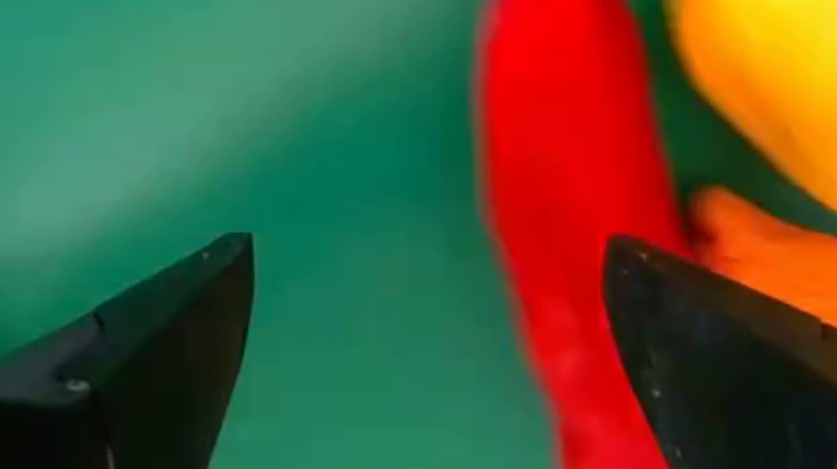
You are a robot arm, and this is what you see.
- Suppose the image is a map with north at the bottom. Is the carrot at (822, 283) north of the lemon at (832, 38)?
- yes
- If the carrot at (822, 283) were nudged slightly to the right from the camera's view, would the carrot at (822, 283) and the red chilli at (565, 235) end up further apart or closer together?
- further apart
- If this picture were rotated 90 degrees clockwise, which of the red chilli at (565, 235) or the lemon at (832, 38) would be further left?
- the red chilli
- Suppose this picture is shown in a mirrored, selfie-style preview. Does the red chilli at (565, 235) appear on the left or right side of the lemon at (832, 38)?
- right
